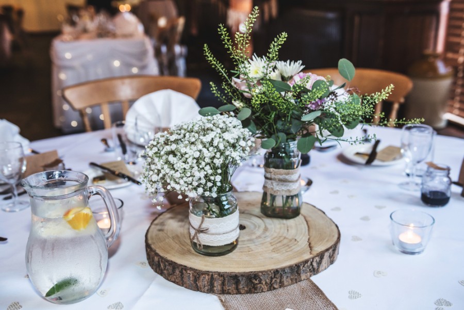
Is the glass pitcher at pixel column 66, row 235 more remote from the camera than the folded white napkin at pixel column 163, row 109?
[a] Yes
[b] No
b
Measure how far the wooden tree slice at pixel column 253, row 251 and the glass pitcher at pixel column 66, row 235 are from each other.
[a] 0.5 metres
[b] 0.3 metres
b
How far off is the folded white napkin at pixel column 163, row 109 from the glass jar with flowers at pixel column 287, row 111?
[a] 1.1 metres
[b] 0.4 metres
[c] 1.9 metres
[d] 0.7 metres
d
